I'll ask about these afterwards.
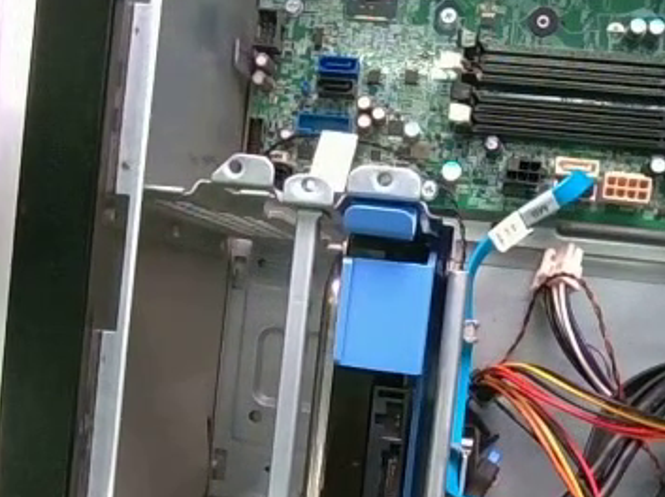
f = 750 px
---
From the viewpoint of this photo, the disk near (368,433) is 17.7 centimeters away.
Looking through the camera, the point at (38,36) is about 17.6 centimeters away.
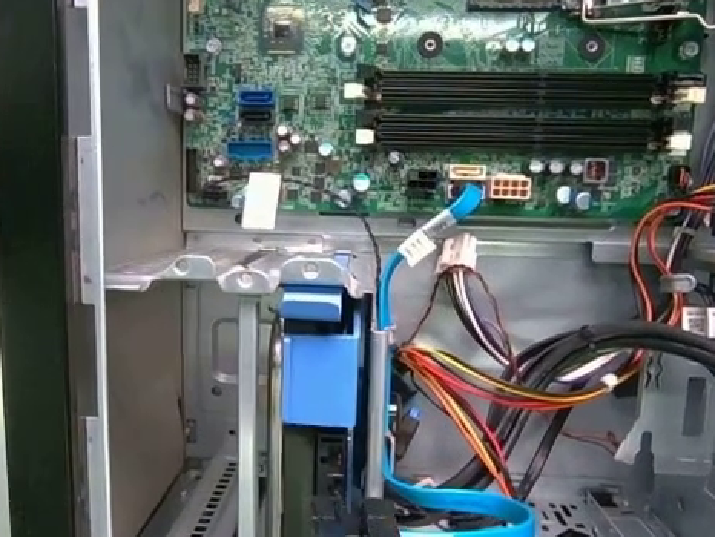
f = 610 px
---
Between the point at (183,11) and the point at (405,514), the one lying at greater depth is the point at (183,11).
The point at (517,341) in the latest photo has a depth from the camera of 32.0 centimeters.
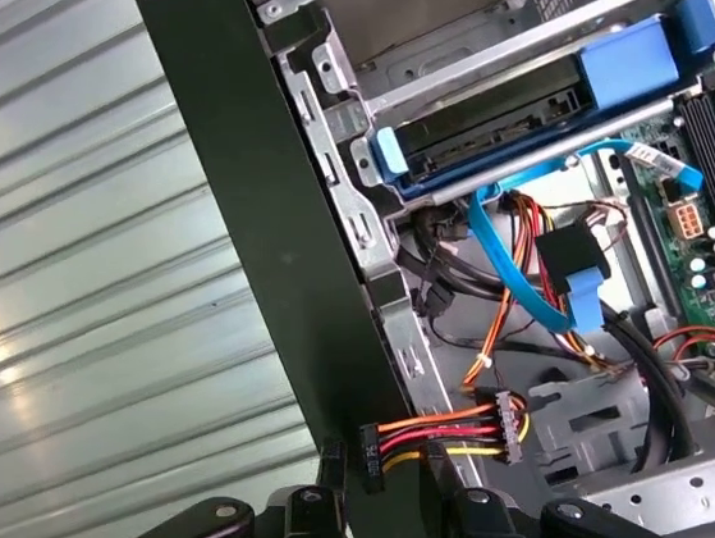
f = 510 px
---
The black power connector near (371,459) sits 15.6 centimeters from the camera.
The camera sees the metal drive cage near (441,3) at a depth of 27.3 centimeters.
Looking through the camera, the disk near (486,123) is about 17.4 centimeters away.
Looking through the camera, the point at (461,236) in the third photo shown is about 30.7 centimeters away.
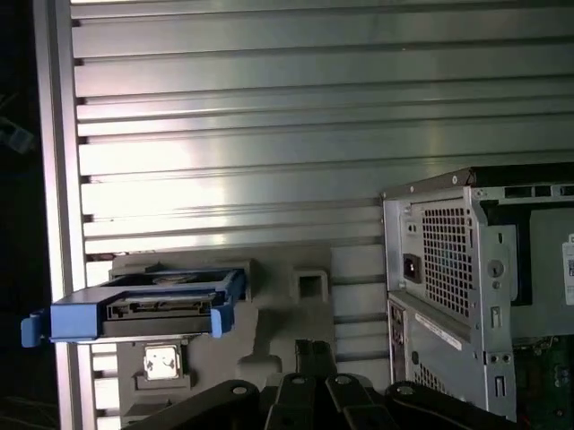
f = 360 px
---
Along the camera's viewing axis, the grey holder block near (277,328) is 35.4 centimeters out.
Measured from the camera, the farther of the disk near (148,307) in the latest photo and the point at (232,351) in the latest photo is the point at (232,351) in the latest photo.
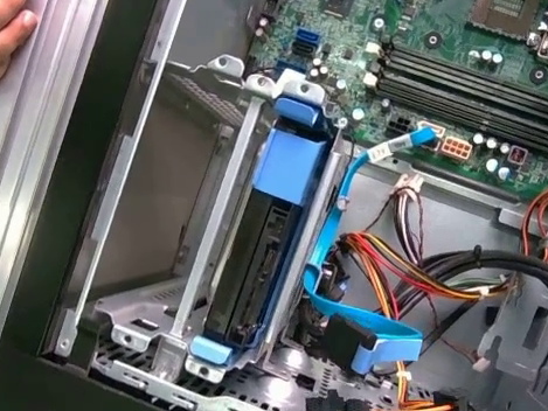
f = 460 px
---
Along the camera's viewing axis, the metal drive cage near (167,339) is 20.0 centimeters out.
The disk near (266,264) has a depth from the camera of 19.4 centimeters.
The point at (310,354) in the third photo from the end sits 17.1 centimeters from the camera.
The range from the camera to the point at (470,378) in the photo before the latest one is 20.6 centimeters.
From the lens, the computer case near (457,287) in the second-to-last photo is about 24.3 centimeters away.
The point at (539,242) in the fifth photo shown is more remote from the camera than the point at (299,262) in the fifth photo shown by 9.7 centimeters.
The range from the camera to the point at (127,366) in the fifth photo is 18.8 centimeters.
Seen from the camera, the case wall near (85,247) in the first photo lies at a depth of 17.1 centimeters.
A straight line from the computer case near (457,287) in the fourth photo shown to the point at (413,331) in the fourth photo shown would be 6.8 centimeters long.
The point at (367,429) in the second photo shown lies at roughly 18.3 centimeters from the camera.
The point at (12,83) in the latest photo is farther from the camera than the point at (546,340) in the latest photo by 13.9 centimeters.
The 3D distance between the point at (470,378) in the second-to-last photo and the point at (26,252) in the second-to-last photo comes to 134.9 centimeters.
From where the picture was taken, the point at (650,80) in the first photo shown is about 29.8 centimeters away.
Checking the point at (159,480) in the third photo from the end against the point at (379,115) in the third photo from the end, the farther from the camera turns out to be the point at (159,480) in the third photo from the end.
